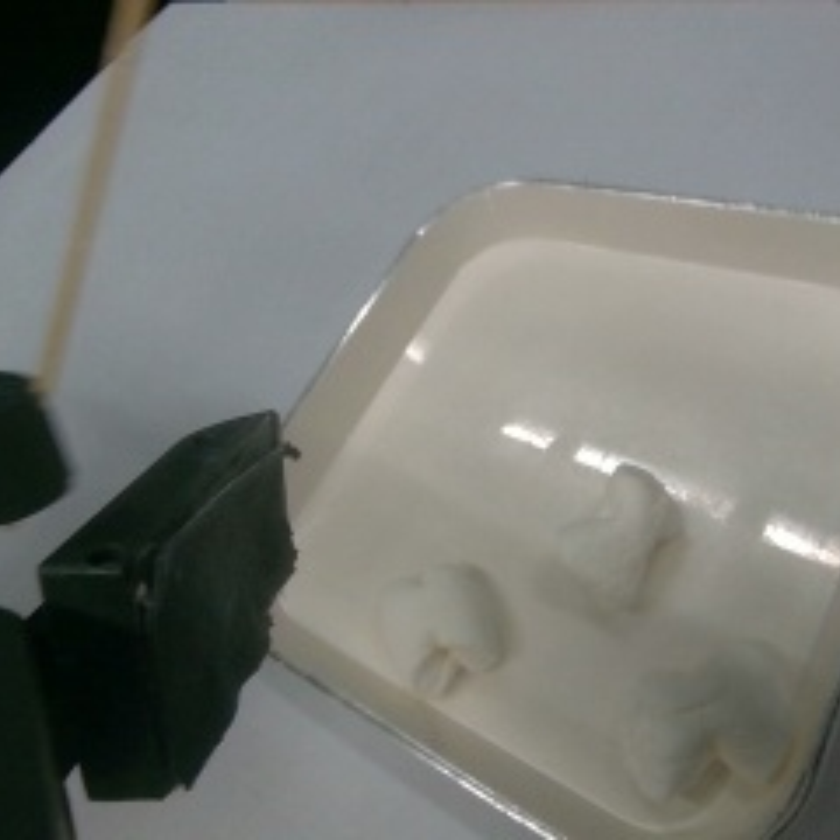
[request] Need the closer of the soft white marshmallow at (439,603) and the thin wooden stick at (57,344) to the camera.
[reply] the soft white marshmallow
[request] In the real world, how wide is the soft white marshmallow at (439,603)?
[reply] 1.0 inches
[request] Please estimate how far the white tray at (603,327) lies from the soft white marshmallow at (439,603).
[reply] 3.5 inches
